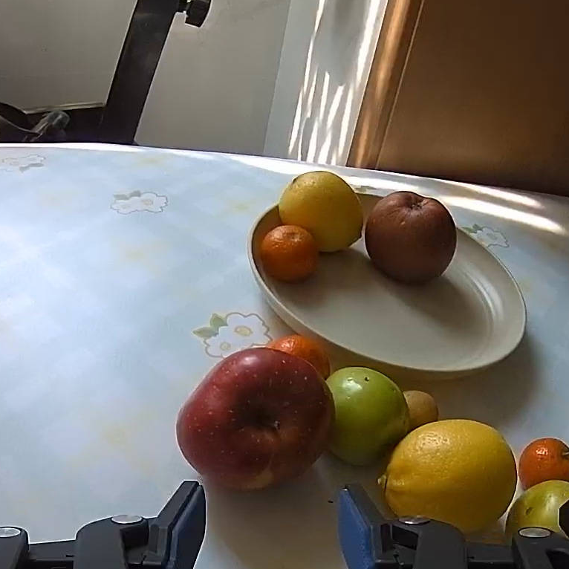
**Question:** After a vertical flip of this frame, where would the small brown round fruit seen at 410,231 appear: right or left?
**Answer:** Right

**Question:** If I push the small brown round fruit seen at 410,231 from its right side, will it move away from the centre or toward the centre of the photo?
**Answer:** Toward the centre

